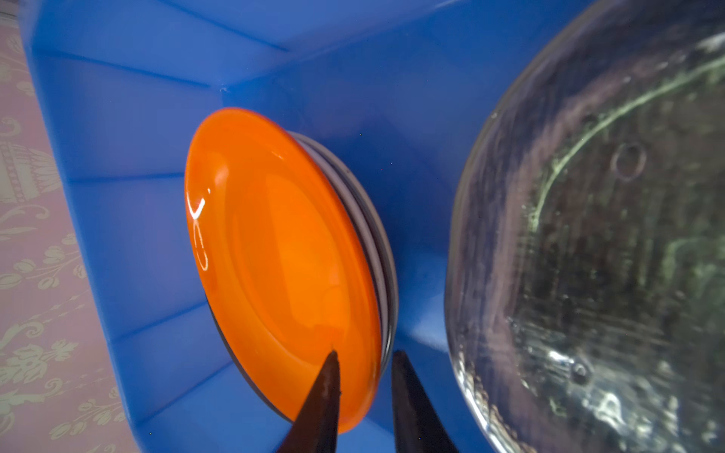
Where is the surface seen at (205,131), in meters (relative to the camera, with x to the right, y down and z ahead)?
(-0.080, -0.043, 0.129)

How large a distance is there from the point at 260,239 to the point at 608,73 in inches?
6.39

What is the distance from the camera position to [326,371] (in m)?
0.083

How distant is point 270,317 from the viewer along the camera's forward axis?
0.167 metres

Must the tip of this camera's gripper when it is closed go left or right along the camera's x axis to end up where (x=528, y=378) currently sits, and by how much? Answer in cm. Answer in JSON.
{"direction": "right", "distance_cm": 5.7}

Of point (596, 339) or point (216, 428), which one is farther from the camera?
point (216, 428)

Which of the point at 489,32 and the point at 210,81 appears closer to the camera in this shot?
the point at 489,32

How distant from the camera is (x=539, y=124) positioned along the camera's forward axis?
6.5 centimetres

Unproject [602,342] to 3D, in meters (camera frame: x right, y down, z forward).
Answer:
(0.073, 0.035, 0.078)

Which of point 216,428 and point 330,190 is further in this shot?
point 216,428

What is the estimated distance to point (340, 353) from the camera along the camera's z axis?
0.419 feet

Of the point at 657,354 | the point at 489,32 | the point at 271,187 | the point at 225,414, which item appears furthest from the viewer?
the point at 225,414

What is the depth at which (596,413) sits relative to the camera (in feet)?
0.265

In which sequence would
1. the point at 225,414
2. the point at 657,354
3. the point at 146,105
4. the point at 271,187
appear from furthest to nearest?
the point at 225,414
the point at 146,105
the point at 271,187
the point at 657,354

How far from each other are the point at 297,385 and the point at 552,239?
0.149 metres

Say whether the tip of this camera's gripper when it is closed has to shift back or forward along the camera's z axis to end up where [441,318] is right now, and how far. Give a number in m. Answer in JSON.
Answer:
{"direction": "forward", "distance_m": 0.031}

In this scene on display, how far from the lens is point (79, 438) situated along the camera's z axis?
459 mm

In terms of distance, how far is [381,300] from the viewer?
0.102 m

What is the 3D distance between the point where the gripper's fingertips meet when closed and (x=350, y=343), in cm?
2.4

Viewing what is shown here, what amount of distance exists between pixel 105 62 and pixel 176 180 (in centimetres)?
7.0

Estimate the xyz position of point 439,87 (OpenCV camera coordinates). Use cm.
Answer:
(3.2, -5.3, 10.6)

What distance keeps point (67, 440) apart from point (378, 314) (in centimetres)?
70.8

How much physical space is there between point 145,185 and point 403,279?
0.581 feet

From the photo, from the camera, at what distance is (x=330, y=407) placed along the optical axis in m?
0.072

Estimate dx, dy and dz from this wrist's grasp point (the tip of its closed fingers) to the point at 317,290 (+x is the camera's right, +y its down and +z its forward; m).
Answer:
(-0.026, -0.014, 0.051)

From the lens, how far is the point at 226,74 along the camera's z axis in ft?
0.543

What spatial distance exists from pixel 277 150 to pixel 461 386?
0.111m
